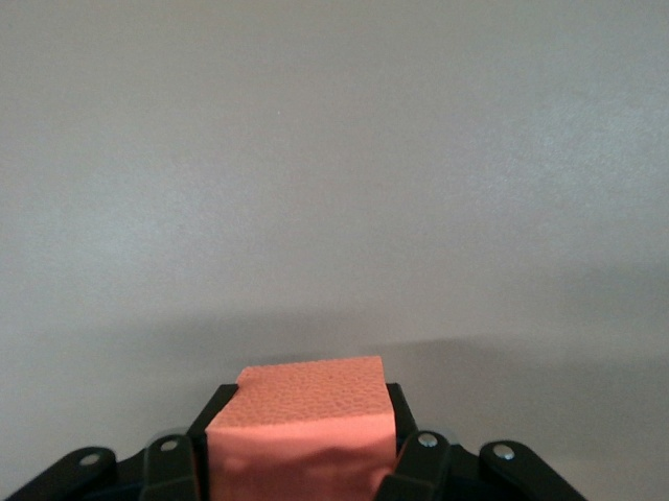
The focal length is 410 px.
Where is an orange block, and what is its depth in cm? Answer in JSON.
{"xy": [305, 430], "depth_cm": 12.6}
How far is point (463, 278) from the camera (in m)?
0.248
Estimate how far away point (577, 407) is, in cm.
23.9
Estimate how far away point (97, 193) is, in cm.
29.1
